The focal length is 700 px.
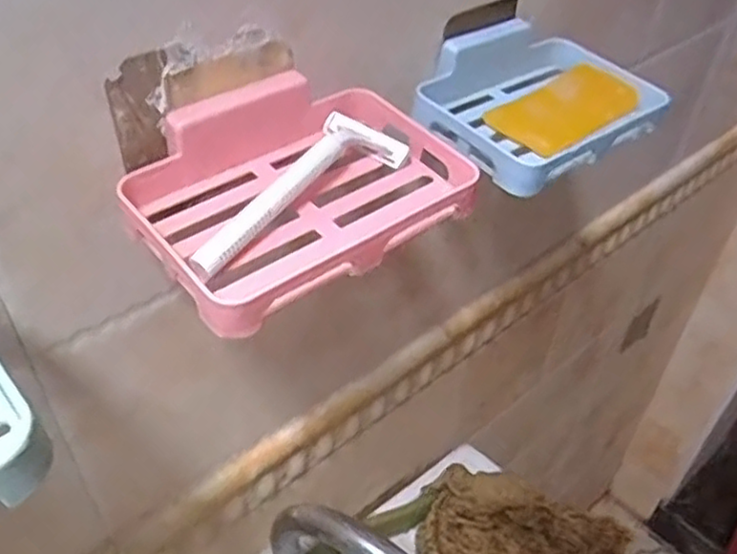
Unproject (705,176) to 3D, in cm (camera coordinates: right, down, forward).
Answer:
(36.4, -10.9, 75.3)

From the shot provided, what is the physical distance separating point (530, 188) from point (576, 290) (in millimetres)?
391

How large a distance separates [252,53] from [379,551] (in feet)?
0.803

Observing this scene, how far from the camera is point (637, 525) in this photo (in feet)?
4.416

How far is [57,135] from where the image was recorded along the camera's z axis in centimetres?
24.0

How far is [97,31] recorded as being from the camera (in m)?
0.231

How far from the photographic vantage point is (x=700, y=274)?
3.410 ft

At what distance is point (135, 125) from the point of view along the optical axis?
25.9 centimetres

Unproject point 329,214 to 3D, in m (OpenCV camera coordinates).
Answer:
(-0.015, -0.025, 0.274)

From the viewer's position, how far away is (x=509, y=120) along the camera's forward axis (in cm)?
34.0

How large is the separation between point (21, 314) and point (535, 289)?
0.426 m

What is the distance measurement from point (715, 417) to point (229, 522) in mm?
1000

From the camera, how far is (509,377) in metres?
0.681

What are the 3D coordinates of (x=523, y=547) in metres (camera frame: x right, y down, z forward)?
(0.122, 0.213, 0.549)

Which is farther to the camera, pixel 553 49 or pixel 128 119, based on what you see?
pixel 553 49

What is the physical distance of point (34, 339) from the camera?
28.2cm

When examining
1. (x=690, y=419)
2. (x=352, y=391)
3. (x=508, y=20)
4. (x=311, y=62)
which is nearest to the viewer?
(x=311, y=62)

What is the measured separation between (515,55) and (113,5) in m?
0.218

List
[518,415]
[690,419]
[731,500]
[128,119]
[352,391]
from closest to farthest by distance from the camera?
[128,119]
[352,391]
[518,415]
[690,419]
[731,500]

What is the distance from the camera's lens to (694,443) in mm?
1216

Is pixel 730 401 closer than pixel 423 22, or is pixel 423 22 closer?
pixel 423 22

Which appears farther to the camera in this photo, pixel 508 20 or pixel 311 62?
pixel 508 20

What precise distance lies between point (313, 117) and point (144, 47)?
81 mm
